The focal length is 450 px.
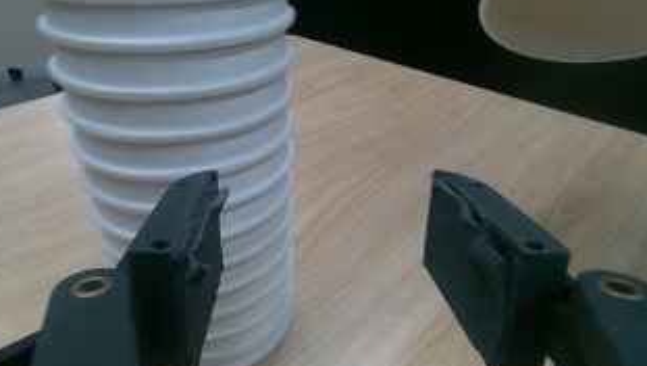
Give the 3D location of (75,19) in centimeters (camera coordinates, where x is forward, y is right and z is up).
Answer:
(12.4, -7.2, 4.8)

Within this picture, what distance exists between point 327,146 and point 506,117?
0.191 metres

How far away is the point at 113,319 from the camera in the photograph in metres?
0.059

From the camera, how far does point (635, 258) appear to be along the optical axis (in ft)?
0.977

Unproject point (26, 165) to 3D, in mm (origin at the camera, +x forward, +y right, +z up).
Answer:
(346, -244, 15)

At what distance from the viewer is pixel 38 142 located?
37.7cm

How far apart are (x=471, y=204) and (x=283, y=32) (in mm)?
98

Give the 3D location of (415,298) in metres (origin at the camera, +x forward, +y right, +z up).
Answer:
(0.256, 0.050, -0.064)

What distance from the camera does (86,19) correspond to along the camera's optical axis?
0.404 ft

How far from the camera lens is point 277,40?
0.153 m

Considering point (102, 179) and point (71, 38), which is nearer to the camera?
point (71, 38)

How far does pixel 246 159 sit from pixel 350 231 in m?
0.159

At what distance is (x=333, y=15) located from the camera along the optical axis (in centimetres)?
148.6

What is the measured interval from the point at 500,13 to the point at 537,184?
187 mm

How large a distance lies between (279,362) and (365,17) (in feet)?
4.297

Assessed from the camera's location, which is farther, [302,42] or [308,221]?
[302,42]

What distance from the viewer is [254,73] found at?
0.144 metres

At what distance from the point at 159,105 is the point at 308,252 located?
6.58 inches

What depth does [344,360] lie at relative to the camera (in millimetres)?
220

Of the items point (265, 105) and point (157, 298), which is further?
point (265, 105)

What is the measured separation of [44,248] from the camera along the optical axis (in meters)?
0.268

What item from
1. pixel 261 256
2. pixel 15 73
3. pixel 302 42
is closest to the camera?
pixel 261 256

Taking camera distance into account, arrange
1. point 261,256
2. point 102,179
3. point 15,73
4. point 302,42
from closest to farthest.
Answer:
point 102,179 < point 261,256 < point 302,42 < point 15,73
